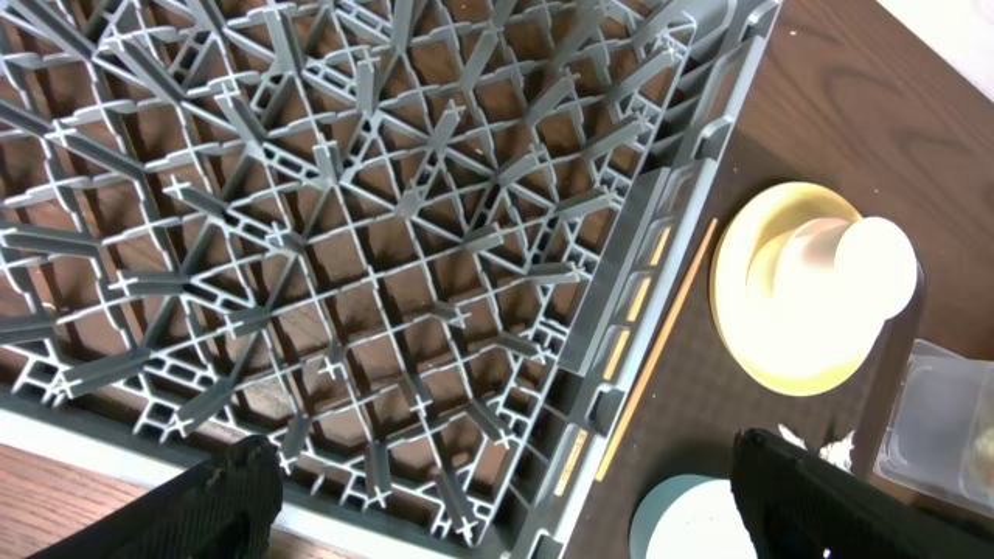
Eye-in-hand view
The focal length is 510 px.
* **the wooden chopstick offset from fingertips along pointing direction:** 330mm
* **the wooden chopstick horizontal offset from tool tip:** Right: 175mm
